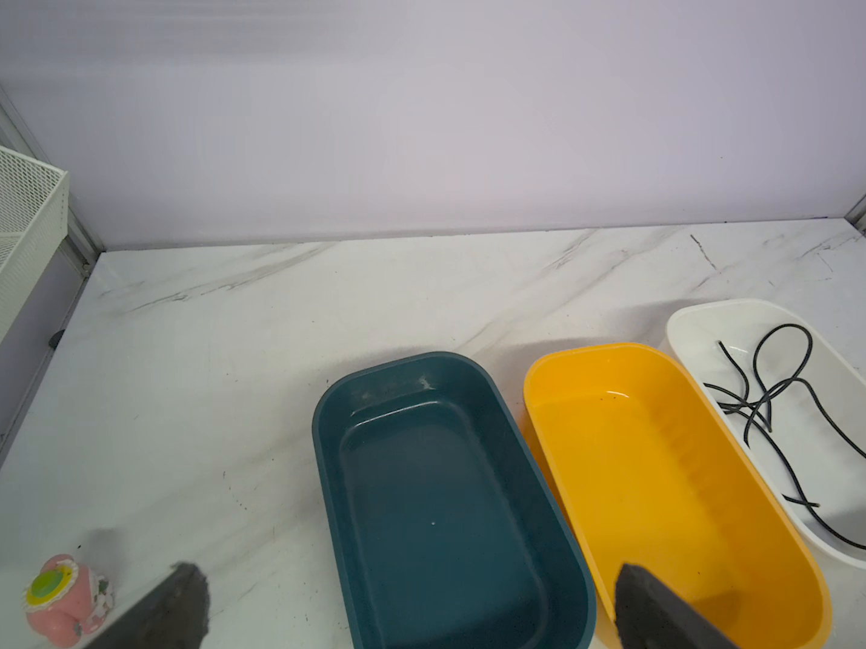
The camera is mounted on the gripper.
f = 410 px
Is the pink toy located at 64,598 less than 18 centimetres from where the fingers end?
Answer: No
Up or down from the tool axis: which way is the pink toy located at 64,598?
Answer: Down
